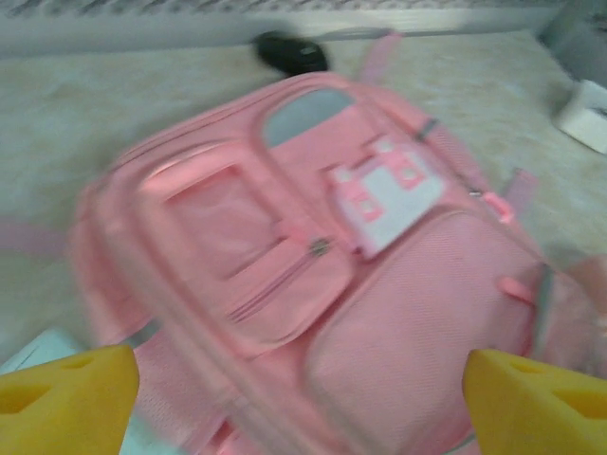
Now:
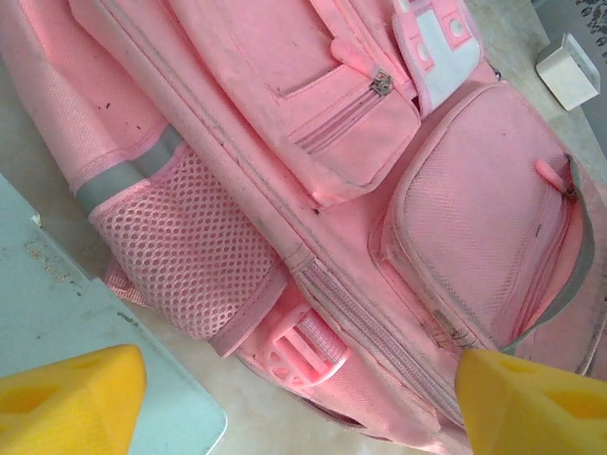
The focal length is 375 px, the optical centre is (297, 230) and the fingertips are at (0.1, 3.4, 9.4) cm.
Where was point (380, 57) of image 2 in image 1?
[323, 223]
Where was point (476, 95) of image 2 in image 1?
[430, 230]
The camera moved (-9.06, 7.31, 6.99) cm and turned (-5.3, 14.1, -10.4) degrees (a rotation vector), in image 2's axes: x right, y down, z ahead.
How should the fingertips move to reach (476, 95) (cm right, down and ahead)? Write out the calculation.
Same point in image 1: (430, 230)
Lens distortion: small
With the camera's turn undone = (430, 230) rotated by (5.3, -14.1, 10.4) degrees = (334, 211)
Shift in x = 334 - 476 = -142 px
Pixels from centre = 334 - 297 = 37 px
Depth = (focal length * move right - pixels from centre * move ahead) / shift = (375 * (-9.06) - 37 * 6.99) / (-142) = (-3397.5 - 258.63) / (-142) = -3656.13 / (-142) = 25.7 cm
Right of the camera: about 12.5 cm
Down from the camera: about -9.4 cm
Offset = (right, down, depth) - fingertips = (12.5, -9.4, 25.7) - (0.1, 3.4, 9.4) = (12.4, -12.8, 16.3) cm
If I closed now, would that point be between the fingertips? no
